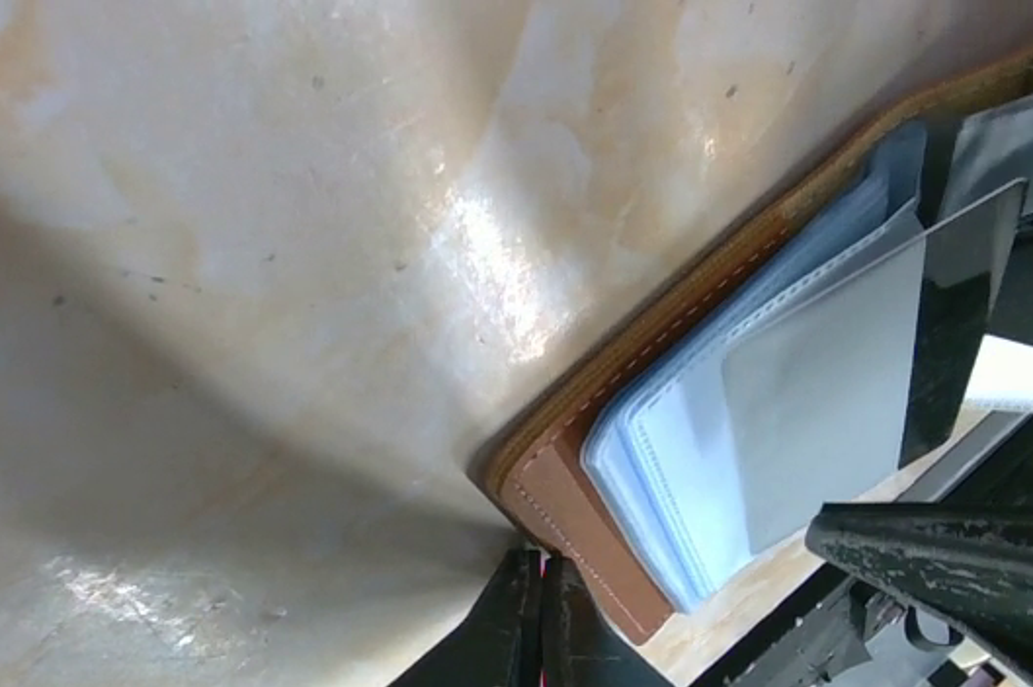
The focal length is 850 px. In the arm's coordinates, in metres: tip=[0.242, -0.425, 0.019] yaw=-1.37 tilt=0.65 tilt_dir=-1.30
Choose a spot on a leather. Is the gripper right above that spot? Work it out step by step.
Leather: at (537, 486)
Going straight down, the gripper lands at: (523, 563)
Error right in the image ~ -0.001 m
Error up in the image ~ 0.026 m
Image right, in the arm's axes = (cos(yaw), sin(yaw)) = (cos(-1.37), sin(-1.37)) = (0.199, -0.980)
Image up, in the arm's axes = (-sin(yaw), cos(yaw)) = (0.980, 0.199)
Move = error right * image right + error up * image up = -0.001 * (0.199, -0.980) + 0.026 * (0.980, 0.199) = (0.025, 0.006) m
Target = tip + move = (0.242, -0.425) + (0.025, 0.006) = (0.267, -0.419) m
Length of the move = sqrt(0.025**2 + 0.006**2) = 0.026 m
Lined up (within 0.02 m)? 0.026 >= 0.02, so no
